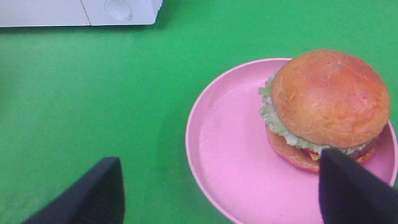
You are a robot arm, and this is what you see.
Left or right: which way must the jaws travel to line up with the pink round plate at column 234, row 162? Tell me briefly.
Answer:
Should be right.
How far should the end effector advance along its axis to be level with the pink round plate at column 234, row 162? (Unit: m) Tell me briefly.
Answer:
0.240 m from the fingertips.
